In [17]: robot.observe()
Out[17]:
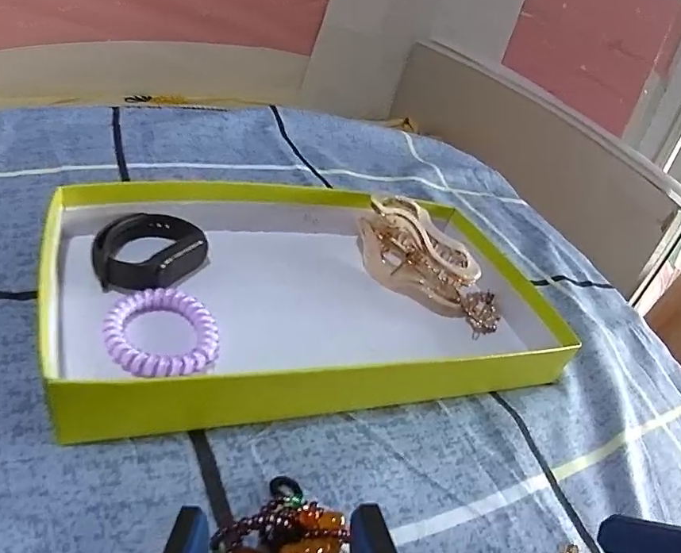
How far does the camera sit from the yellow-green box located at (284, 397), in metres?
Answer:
0.178
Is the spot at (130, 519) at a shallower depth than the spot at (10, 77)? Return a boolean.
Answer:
true
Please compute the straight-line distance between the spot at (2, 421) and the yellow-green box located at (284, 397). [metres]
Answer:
0.111
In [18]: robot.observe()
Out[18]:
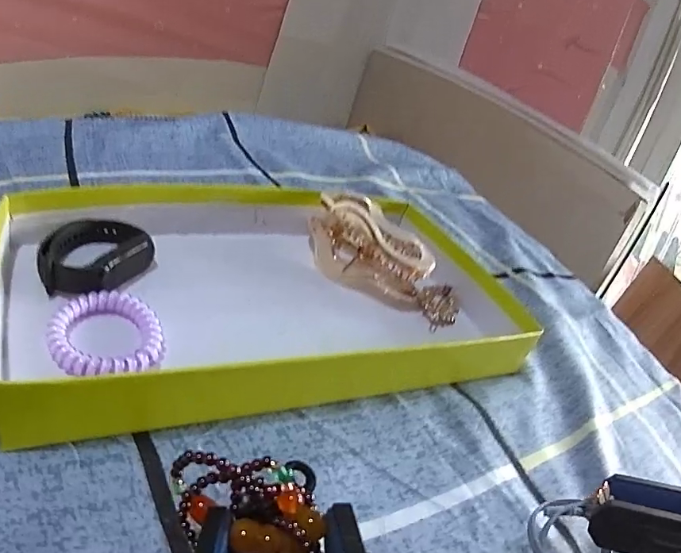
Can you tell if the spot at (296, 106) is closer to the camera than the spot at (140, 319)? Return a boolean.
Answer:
false
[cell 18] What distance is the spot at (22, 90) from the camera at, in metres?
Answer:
1.032
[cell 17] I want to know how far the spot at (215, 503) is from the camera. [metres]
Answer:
0.151
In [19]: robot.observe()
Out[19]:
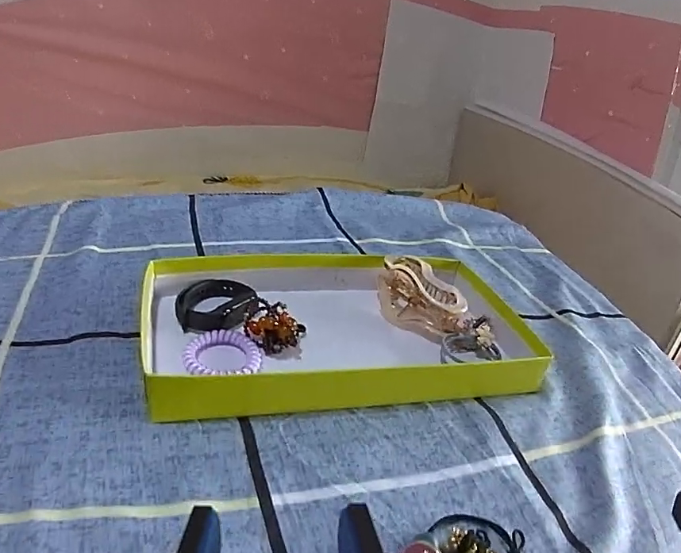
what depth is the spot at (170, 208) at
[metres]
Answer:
0.541
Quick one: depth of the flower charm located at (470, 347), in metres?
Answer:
0.372
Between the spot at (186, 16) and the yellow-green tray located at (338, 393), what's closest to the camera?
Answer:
yellow-green tray located at (338, 393)
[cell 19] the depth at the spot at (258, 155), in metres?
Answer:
1.465
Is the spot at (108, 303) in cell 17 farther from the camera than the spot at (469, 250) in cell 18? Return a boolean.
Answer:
false
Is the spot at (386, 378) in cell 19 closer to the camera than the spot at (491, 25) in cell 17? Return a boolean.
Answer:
true
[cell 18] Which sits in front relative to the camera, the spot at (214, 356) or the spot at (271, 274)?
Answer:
spot at (214, 356)
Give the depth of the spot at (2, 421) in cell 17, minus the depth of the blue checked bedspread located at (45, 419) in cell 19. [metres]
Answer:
-0.091
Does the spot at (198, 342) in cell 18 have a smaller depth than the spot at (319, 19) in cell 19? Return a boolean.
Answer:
true
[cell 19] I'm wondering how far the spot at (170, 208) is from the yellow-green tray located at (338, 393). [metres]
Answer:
0.359
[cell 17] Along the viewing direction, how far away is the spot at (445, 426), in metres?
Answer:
0.221
